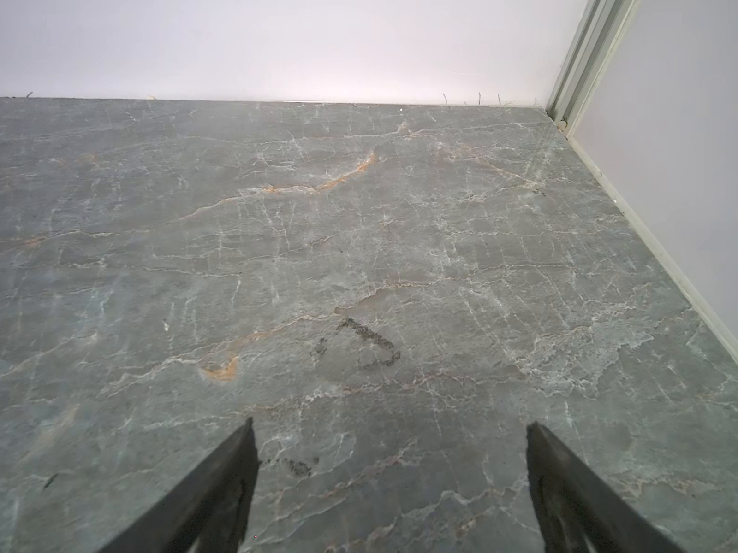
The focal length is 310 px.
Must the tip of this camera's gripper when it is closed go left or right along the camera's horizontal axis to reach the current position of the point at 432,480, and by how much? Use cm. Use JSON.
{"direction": "right", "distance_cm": 2.5}

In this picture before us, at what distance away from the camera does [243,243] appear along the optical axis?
0.236 metres

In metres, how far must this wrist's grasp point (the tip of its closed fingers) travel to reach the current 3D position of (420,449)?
0.071

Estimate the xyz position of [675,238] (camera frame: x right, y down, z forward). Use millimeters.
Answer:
(252, -29, 235)

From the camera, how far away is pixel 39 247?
0.234 meters

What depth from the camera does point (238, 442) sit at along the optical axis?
9.6 centimetres

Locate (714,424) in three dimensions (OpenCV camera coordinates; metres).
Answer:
(0.188, 0.076, 0.158)

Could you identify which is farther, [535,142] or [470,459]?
[535,142]

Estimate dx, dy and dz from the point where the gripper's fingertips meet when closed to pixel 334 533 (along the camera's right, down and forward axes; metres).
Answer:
(-0.020, 0.056, 0.042)

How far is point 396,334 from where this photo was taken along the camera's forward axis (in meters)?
0.191

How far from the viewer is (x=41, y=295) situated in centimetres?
21.1

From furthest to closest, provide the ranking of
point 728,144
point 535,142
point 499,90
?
point 499,90
point 535,142
point 728,144

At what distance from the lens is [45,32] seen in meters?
0.347

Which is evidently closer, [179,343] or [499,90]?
[179,343]

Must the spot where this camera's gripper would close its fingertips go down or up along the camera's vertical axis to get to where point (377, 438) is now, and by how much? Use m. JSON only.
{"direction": "down", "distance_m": 0.028}

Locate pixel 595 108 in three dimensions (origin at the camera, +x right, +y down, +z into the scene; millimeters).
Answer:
(262, -182, 334)

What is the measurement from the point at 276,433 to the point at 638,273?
26.5 centimetres

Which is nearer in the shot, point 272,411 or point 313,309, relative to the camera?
point 272,411

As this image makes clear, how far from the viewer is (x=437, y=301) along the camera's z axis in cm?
20.5

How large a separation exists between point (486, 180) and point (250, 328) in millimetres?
231

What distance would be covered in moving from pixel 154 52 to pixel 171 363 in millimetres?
356

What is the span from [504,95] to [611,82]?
0.120m

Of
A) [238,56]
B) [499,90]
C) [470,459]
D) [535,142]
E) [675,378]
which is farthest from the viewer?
[499,90]

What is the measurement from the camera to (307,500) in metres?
0.145

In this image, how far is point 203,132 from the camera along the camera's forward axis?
1.060ft

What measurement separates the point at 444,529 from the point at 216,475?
10.5cm

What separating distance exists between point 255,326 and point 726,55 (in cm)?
39.1
